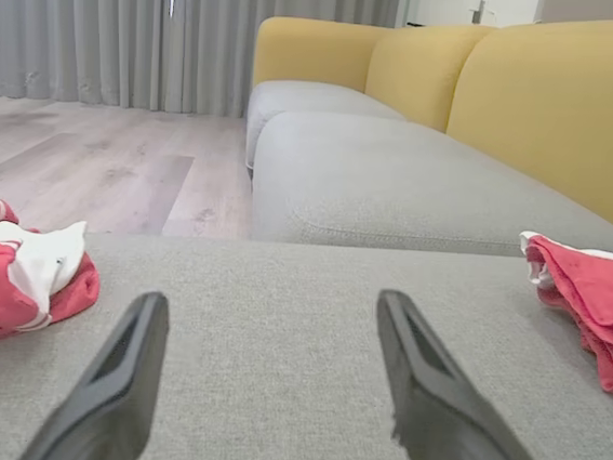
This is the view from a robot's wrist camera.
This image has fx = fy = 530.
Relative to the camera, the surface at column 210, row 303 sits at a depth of 367 mm.
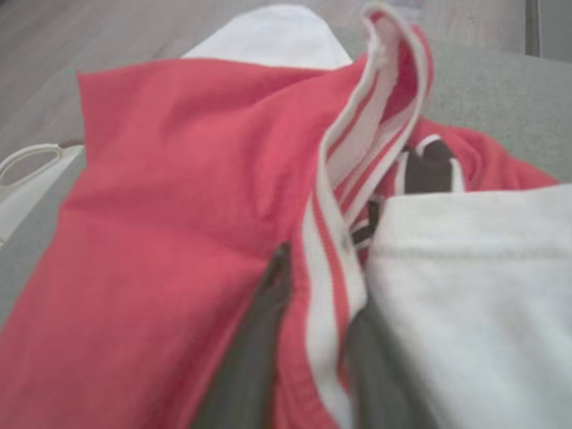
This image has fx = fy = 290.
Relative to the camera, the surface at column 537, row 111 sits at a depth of 148 mm.
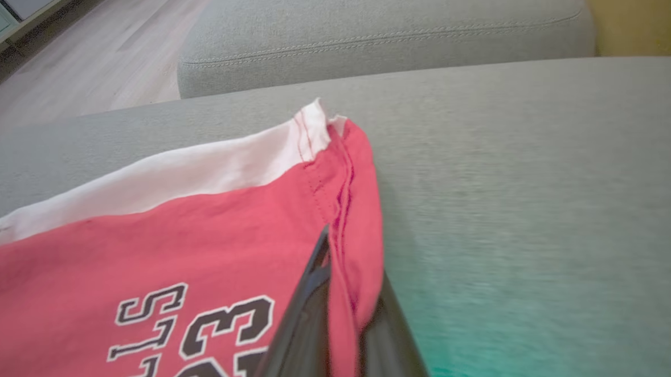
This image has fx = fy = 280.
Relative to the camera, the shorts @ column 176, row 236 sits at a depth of 122 mm.
